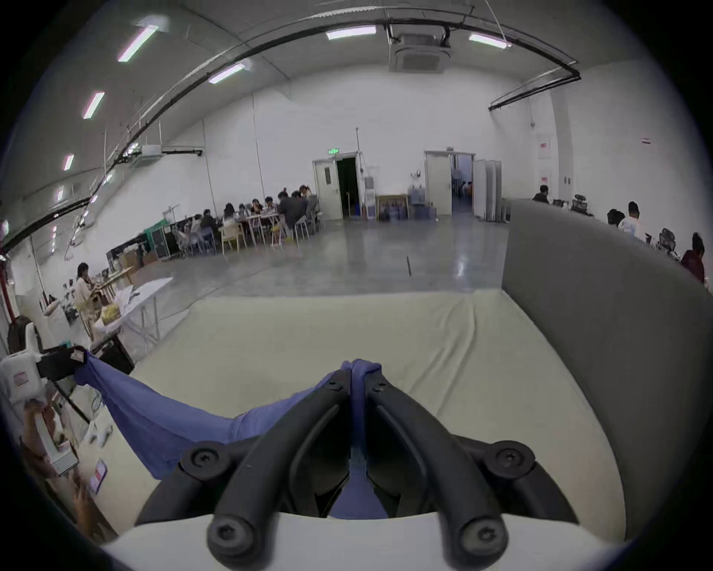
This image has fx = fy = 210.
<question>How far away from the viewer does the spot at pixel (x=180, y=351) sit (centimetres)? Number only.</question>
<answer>80.6</answer>
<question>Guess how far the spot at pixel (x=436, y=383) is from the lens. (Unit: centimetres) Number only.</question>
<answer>59.2</answer>
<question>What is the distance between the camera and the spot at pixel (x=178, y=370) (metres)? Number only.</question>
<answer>0.690</answer>
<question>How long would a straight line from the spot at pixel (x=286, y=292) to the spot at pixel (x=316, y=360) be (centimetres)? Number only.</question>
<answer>184.8</answer>
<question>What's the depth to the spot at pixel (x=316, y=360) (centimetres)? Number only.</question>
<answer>74.7</answer>
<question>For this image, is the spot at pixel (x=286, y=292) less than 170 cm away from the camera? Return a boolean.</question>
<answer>False</answer>
